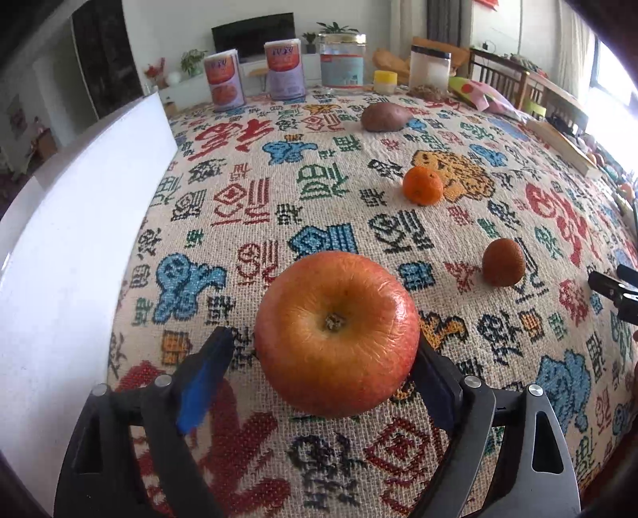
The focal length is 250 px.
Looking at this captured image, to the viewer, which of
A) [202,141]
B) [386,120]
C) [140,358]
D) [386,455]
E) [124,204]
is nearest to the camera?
[386,455]

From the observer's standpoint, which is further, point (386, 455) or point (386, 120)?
point (386, 120)

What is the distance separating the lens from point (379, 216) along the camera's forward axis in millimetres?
175

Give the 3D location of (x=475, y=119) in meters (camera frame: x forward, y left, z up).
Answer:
(0.322, -0.290, 0.263)

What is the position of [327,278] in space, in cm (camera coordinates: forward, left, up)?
(8.8, -0.4, -0.5)

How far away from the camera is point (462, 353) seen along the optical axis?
110 mm

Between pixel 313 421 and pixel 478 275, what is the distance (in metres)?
0.135

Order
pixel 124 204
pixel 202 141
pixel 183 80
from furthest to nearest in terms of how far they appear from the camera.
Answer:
pixel 183 80
pixel 202 141
pixel 124 204

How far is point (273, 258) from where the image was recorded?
158 millimetres

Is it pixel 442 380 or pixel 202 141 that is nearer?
pixel 442 380

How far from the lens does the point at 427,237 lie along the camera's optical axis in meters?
0.159

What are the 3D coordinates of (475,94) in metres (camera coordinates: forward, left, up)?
(0.331, -0.326, 0.346)

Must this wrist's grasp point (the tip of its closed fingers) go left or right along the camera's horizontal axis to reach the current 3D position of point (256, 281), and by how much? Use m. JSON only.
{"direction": "left", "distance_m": 0.036}

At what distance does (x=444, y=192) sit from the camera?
7.44 inches

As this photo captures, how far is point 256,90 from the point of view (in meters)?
2.076

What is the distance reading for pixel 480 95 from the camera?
1.069ft

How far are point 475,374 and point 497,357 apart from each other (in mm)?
20

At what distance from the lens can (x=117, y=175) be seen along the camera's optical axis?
0.151 meters

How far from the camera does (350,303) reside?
0.279ft

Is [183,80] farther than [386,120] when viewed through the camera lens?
Yes

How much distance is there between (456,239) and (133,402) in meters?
0.203

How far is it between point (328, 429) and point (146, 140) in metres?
0.303

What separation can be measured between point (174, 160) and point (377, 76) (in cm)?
38.9

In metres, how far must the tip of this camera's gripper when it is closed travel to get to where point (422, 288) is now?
0.067

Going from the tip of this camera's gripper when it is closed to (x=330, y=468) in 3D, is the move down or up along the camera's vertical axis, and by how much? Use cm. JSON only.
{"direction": "down", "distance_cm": 5.9}

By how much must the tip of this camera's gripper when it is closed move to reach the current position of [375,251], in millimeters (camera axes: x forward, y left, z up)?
(25, -38, 43)

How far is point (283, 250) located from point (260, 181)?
0.089m
